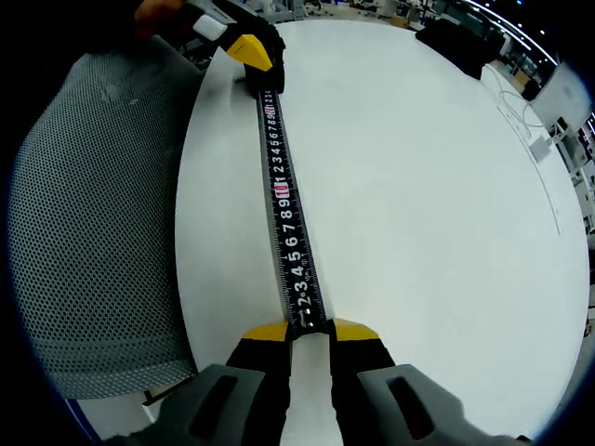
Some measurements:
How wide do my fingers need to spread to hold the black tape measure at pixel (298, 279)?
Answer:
About 2.4 centimeters.
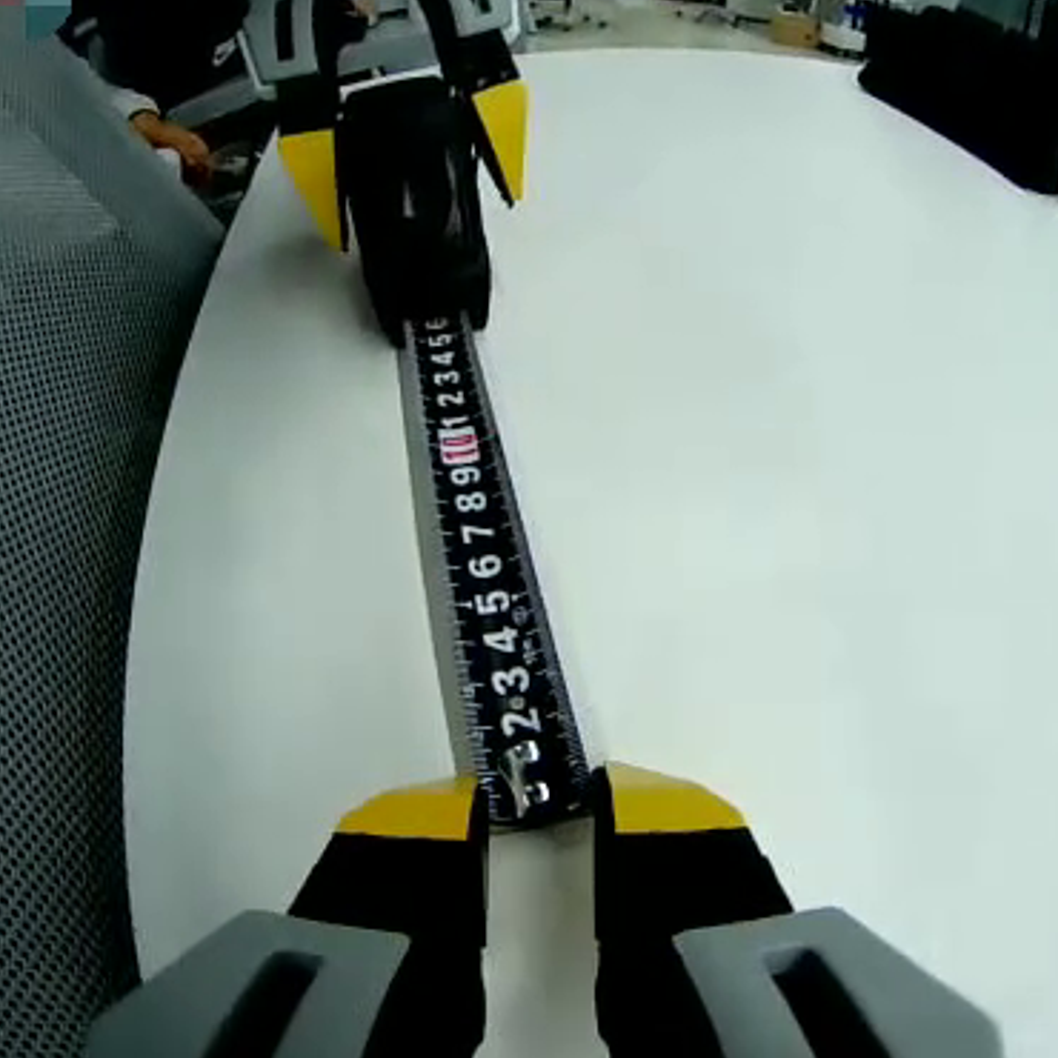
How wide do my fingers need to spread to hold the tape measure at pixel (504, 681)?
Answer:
About 2.6 centimeters.
